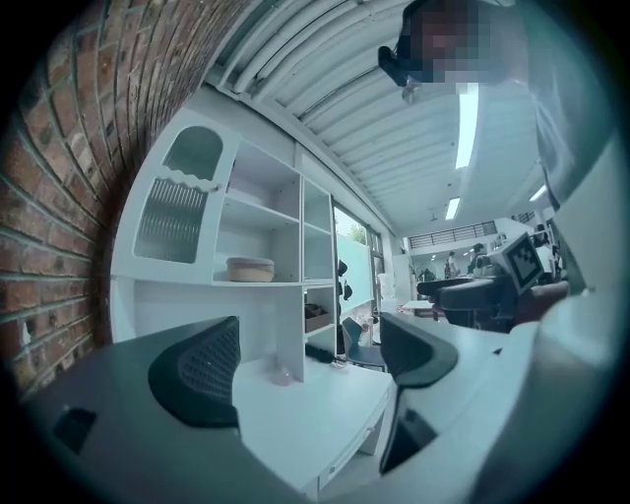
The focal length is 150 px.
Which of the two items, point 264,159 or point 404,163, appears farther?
point 404,163

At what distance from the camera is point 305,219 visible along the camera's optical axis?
1153 mm

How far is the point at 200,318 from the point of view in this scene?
1.919 feet

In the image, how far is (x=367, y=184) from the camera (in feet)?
8.321

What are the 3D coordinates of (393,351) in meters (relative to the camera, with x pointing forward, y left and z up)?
(0.065, -0.043, -0.056)

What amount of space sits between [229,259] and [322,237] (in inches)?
24.51

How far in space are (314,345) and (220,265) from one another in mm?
777

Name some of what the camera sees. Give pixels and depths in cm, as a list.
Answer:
- tissue holder (250, 270): 56.2 cm

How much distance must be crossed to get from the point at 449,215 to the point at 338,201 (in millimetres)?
2870

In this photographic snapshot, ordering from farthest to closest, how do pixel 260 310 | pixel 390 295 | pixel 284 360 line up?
pixel 390 295
pixel 260 310
pixel 284 360

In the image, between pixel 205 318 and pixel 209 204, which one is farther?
pixel 205 318

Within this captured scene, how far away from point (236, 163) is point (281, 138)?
83.2 cm

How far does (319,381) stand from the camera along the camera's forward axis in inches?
23.44

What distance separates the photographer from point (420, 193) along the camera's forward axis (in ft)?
8.818

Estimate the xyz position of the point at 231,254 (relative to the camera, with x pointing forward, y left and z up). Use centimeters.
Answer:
(69.9, 41.7, -3.0)

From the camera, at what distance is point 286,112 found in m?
1.163

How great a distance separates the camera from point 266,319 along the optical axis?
0.868 metres

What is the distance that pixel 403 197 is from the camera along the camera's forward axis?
289.5 centimetres
